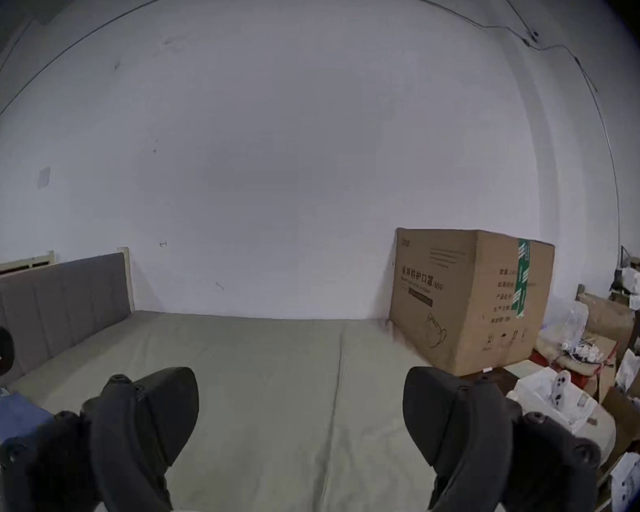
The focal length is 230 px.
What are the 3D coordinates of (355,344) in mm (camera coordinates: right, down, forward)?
(151, 364, 895)

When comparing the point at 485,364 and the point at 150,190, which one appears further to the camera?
the point at 150,190

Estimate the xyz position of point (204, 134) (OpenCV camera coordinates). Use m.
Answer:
(-0.603, -0.665, 1.012)

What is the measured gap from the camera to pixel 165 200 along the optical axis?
1.022m

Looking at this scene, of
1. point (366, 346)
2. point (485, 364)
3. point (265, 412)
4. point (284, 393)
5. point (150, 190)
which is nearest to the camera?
point (265, 412)

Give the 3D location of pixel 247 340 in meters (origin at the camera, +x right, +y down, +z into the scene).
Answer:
(-0.297, 0.347, 0.869)

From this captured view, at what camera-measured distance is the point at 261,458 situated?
1.080 feet

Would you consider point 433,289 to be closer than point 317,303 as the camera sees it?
Yes

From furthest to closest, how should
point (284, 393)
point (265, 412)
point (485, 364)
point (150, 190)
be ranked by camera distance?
point (150, 190)
point (485, 364)
point (284, 393)
point (265, 412)

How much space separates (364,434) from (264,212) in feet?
3.293

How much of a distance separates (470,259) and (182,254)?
4.190ft

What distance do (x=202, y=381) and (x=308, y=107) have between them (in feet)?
4.305

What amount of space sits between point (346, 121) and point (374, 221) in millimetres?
558

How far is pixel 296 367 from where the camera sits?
0.700m

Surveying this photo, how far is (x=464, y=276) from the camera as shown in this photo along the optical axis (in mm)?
642

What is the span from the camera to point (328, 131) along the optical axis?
108.9 cm

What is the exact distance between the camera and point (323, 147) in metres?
1.096

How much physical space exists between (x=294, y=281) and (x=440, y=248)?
71.0 centimetres

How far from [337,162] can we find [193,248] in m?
0.864

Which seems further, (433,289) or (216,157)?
(216,157)

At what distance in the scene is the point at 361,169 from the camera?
1133 millimetres

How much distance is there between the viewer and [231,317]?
1105 millimetres

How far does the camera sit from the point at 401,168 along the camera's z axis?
3.788ft
